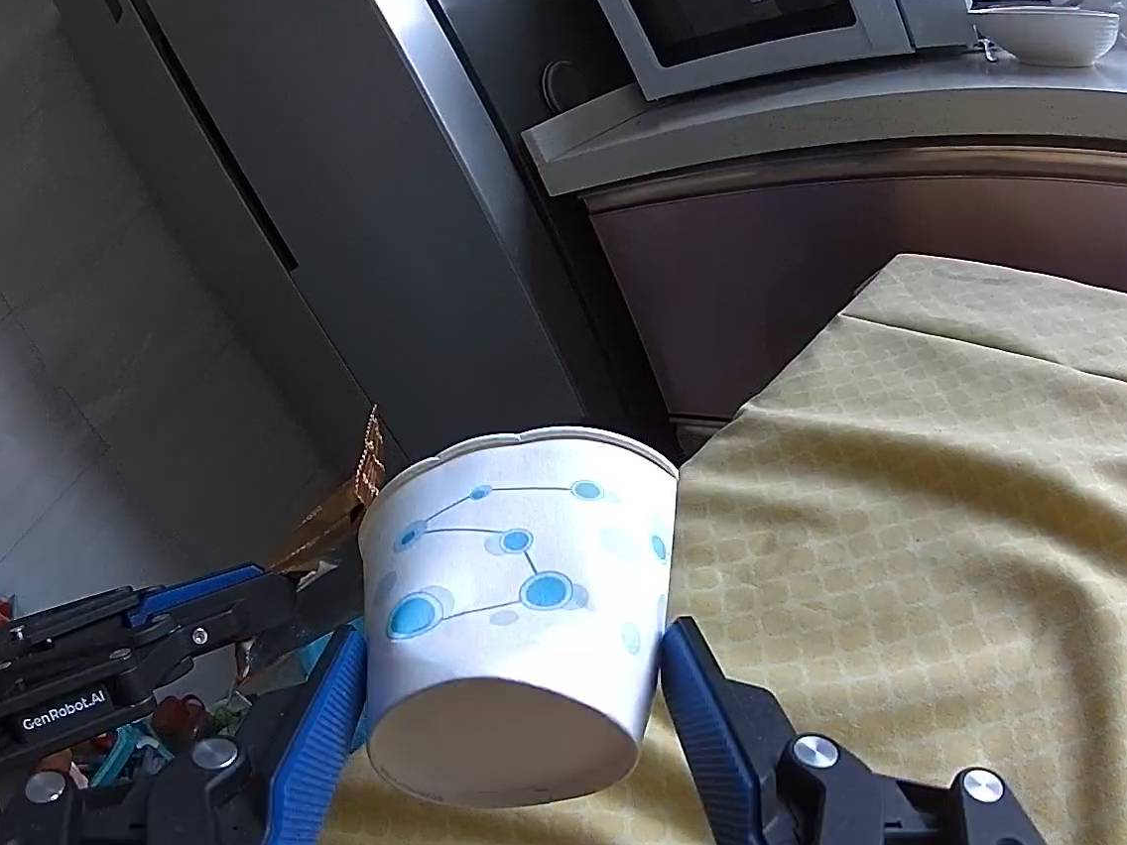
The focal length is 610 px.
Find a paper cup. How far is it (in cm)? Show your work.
Location: (514, 557)
Edge pixels: (365, 616), (665, 616)
Span in the image = 665 - 365 = 300 px
Real span ≈ 6.0 cm
Depth = focal length × real span / span in the image = 610 × 6.0 / 300 = 12.2 cm
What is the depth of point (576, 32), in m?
0.652
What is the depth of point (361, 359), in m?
1.032
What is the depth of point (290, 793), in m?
0.072
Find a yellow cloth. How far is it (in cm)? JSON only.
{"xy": [1004, 526], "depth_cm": 15.5}
